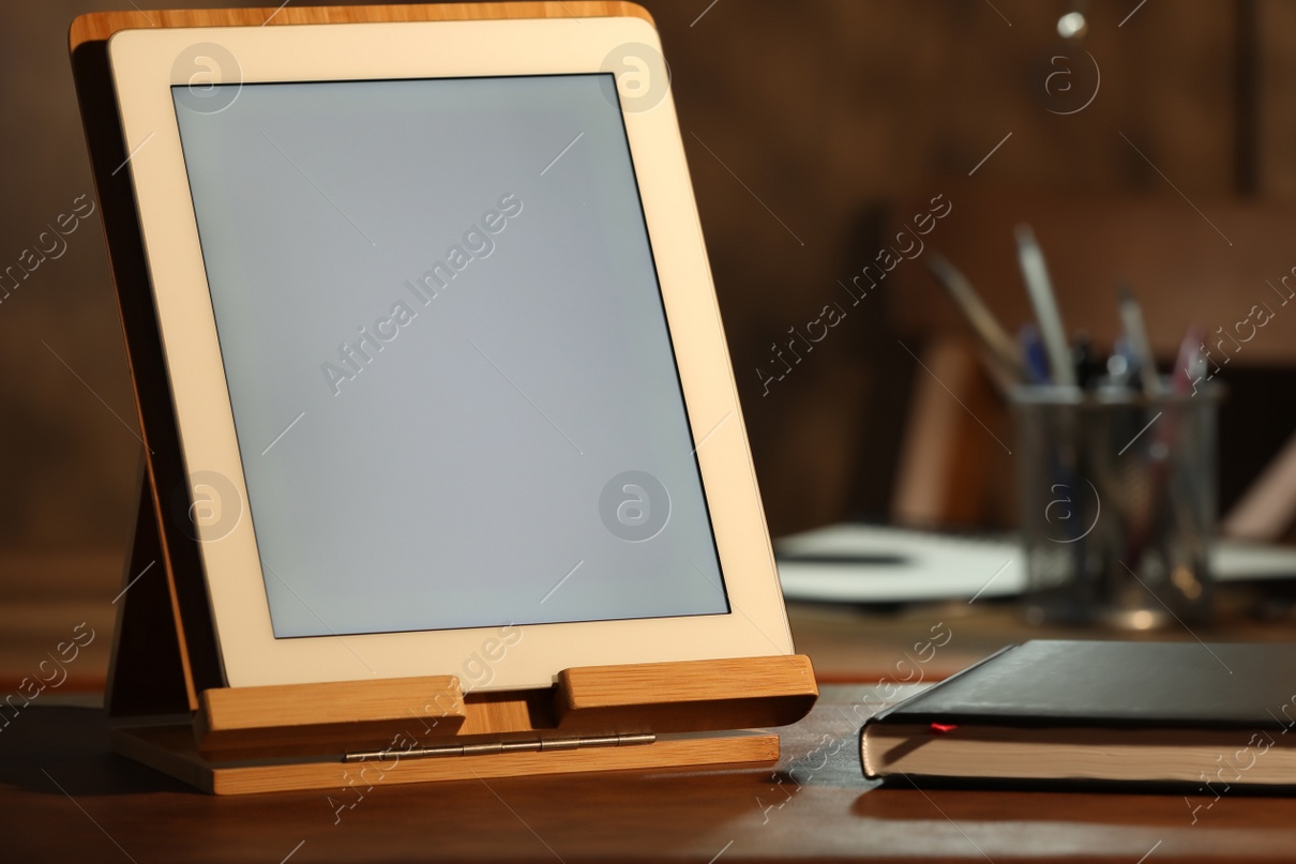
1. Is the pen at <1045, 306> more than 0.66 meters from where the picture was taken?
Yes.
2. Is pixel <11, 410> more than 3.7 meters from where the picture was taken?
No.
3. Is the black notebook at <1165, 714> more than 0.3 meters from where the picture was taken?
Yes.
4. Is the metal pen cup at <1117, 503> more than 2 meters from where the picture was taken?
No.
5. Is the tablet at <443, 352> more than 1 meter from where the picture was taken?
No.
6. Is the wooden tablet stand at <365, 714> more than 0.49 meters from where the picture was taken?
Yes.
